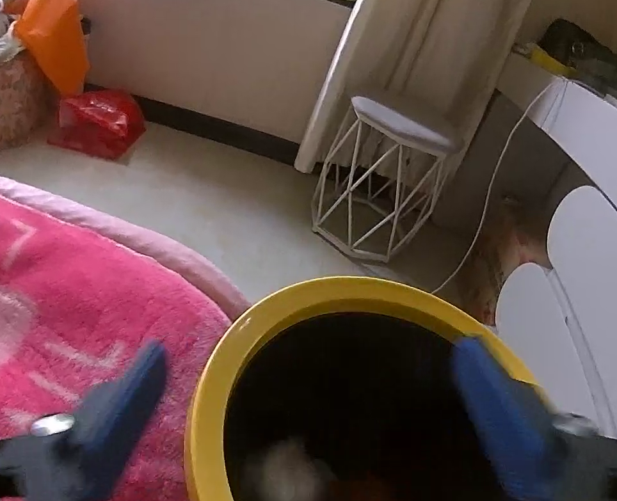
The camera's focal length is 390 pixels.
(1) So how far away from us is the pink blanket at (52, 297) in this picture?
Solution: 23.1 centimeters
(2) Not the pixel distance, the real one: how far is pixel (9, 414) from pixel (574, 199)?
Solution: 84.1 centimeters
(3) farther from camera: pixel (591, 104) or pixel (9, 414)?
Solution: pixel (591, 104)
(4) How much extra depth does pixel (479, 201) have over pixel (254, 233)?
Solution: 20.1 centimeters
